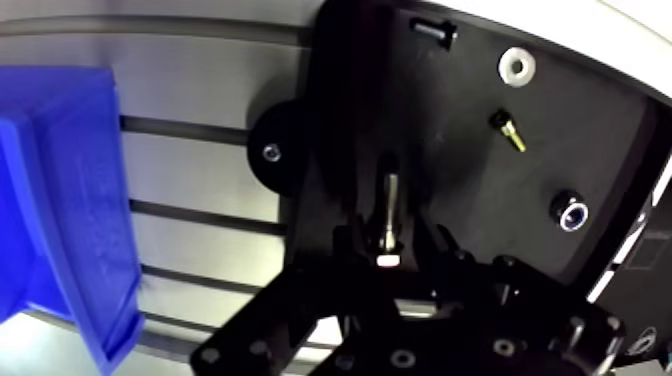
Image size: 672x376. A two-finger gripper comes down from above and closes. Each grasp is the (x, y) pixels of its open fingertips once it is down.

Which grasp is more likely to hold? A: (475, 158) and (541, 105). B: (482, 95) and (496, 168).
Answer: A

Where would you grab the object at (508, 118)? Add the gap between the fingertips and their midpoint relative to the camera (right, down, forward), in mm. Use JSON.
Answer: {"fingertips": [[479, 149], [533, 112]], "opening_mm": 32, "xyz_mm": [85, -28, 161]}

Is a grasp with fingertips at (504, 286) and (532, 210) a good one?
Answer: No

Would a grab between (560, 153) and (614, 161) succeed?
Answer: No

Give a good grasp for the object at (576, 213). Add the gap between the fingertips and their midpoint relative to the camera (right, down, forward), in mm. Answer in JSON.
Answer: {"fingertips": [[538, 231], [593, 182]], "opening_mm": 43, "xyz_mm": [135, 8, 180]}

